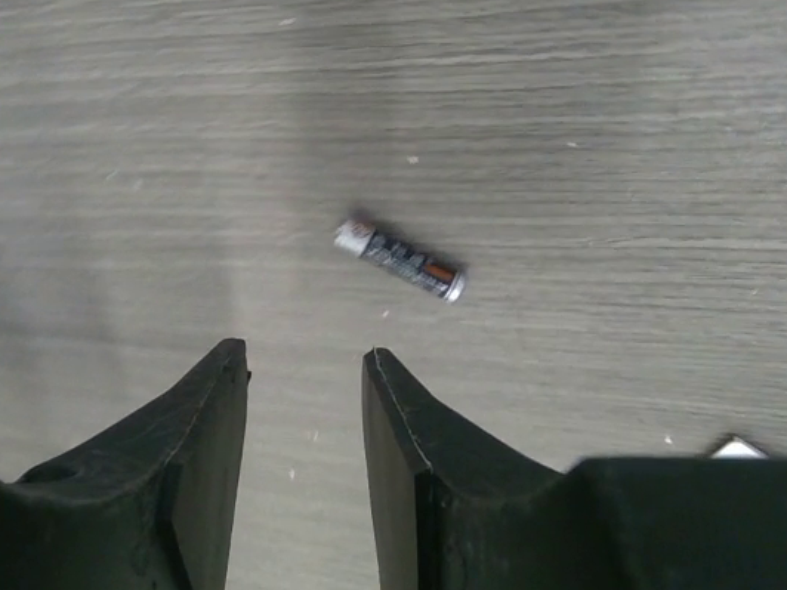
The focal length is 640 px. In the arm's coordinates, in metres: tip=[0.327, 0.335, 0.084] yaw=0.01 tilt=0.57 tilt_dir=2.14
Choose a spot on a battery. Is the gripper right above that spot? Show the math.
Battery: pixel (400, 260)
Spot straight below the gripper: (368, 266)
Gap right in the image ≈ 0.010 m
Gap up in the image ≈ 0.003 m
Image right, in the arm's axes = (cos(yaw), sin(yaw)) = (cos(0.01), sin(0.01)) = (1.000, 0.010)
Image up, in the arm's axes = (-sin(yaw), cos(yaw)) = (-0.010, 1.000)
Move = gap right × image right + gap up × image up = 0.010 × (1.000, 0.010) + 0.003 × (-0.010, 1.000) = (0.010, 0.003) m
Target = tip + move = (0.327, 0.335) + (0.010, 0.003) = (0.337, 0.338) m
Length of the move = √(0.010² + 0.003²) = 0.010 m
Lined up (within 0.02 m)? 0.010 < 0.02, so yes
